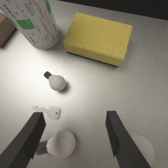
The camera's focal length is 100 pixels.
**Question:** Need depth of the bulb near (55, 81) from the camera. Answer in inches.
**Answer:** 6.1 in

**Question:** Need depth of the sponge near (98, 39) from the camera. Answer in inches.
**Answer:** 6.4 in

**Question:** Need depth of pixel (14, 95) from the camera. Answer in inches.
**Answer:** 7.0 in

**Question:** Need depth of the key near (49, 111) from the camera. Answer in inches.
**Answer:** 6.6 in

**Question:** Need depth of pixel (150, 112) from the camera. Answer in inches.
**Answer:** 6.5 in

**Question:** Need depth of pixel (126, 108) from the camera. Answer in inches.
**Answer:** 6.6 in

